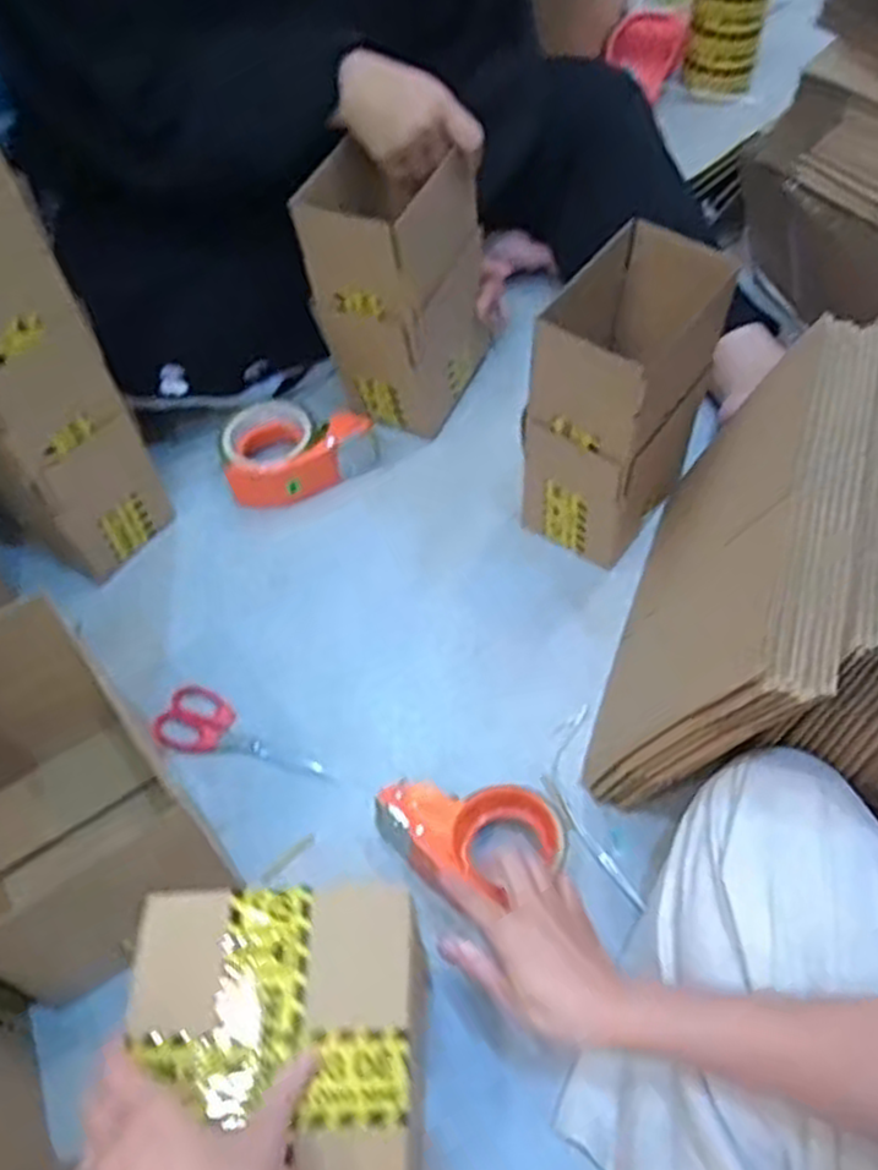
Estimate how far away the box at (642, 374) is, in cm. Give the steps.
Endpoints: (659, 227), (564, 549)
Real size ≈ 30.2 cm
Size in the image = √((659 - 564)² + (549 - 227)²) = 336 px
Focal length ≈ 900 px
Distance = focal length × real size / size in the image = 900 × 30.2 / 336 = 80.9 cm
